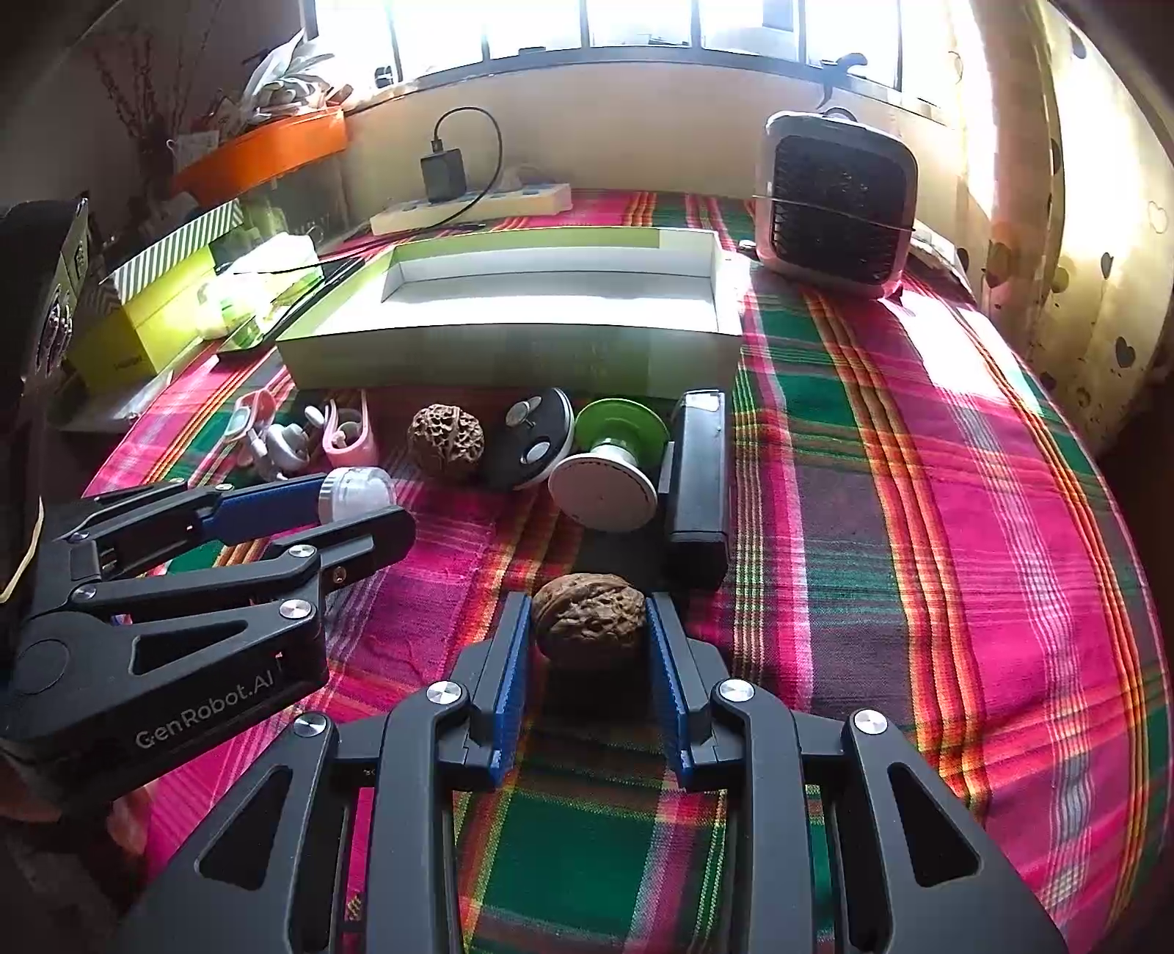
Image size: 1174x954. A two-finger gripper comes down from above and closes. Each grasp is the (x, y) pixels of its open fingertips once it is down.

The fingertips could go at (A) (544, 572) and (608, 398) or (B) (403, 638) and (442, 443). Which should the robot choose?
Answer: A

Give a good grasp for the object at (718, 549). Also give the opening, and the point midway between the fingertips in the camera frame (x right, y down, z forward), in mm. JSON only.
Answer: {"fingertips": [[632, 587], [747, 429]], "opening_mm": 83, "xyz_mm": [39, 1, 148]}

